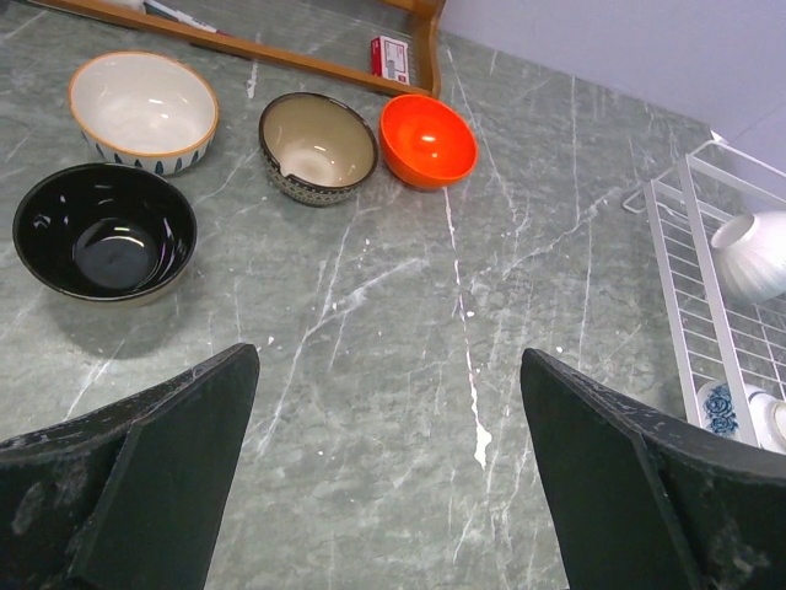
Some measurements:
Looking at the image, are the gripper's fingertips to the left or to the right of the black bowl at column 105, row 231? right
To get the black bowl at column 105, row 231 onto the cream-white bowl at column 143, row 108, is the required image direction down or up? up
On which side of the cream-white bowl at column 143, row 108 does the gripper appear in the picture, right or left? right
